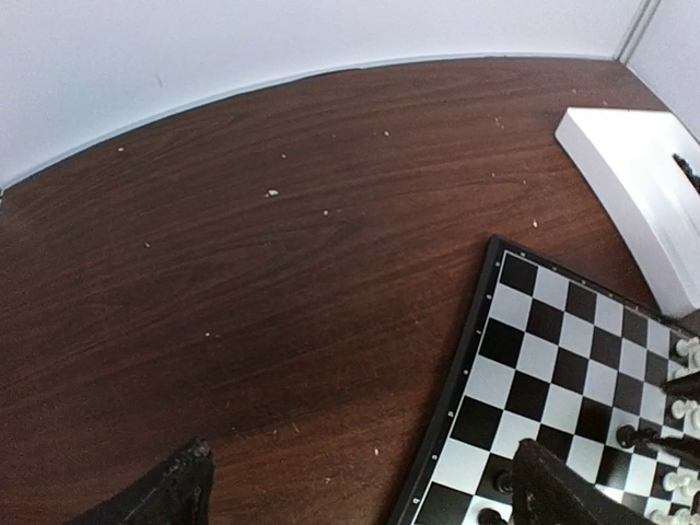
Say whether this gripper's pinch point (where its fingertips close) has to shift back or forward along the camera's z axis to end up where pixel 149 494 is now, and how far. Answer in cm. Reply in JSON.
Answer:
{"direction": "back", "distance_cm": 3.2}

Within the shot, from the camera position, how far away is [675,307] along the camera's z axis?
0.270 metres

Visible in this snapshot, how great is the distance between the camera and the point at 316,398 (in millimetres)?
249

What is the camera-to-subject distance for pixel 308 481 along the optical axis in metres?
0.221

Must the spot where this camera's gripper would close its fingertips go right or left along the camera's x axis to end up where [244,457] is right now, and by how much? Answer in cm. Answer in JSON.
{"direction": "left", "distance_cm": 8.1}

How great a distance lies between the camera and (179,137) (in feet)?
1.191

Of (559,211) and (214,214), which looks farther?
(559,211)

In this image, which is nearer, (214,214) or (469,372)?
(469,372)

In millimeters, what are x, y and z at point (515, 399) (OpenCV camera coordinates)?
(111, 90, 237)

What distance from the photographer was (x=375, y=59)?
0.458 metres

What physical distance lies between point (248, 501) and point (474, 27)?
62.9 cm

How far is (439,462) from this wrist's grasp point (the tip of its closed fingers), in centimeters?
15.1

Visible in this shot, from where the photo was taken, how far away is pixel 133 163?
0.345 m

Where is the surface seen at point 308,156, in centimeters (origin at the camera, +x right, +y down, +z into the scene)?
(-5.0, -11.5, 35.2)

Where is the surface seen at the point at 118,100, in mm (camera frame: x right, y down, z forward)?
(-299, -214, 355)

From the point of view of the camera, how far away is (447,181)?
346 mm

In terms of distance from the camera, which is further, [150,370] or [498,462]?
[150,370]

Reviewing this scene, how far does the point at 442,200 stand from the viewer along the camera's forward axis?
33.5cm

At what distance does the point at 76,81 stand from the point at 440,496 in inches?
21.47

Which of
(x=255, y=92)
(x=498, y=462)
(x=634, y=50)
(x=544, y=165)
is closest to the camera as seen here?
(x=498, y=462)

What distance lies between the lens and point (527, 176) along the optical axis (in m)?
0.358

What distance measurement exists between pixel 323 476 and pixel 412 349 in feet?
0.370

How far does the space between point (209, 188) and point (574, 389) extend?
365 mm

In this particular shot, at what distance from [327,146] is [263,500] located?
1.057 feet

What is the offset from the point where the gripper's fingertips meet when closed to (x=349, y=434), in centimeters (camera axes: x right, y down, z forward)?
(-0.8, 5.9, 14.5)

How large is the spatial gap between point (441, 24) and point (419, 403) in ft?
1.606

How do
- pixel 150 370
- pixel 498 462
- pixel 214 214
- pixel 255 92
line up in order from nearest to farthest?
pixel 498 462 → pixel 150 370 → pixel 214 214 → pixel 255 92
